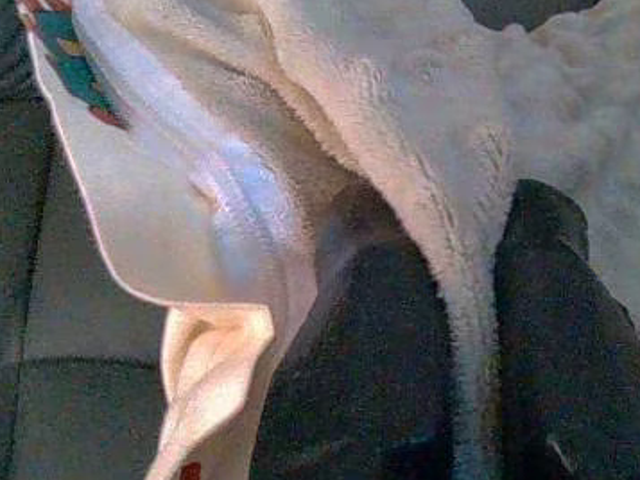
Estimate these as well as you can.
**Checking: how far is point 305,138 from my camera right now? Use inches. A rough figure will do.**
Somewhere near 4 inches.

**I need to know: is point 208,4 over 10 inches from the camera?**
no

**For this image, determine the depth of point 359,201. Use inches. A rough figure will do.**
It's about 3 inches away.

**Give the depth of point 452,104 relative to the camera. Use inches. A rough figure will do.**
Approximately 4 inches.

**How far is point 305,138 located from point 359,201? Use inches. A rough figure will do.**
About 1 inch.

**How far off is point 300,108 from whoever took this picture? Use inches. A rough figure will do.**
Depth: 4 inches.

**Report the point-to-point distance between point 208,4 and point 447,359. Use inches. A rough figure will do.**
That's roughly 3 inches.

